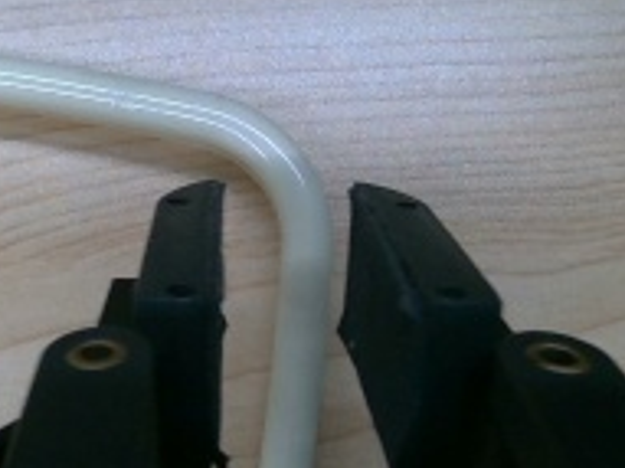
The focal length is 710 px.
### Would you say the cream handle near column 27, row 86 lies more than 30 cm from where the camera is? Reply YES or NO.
NO.

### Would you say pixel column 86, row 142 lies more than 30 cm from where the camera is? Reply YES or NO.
NO.

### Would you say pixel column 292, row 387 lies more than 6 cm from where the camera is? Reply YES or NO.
YES.

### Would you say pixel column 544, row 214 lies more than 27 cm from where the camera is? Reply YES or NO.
NO.

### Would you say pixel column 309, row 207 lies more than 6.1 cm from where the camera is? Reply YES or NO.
YES.

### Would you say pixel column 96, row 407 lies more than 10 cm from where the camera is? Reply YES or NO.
NO.

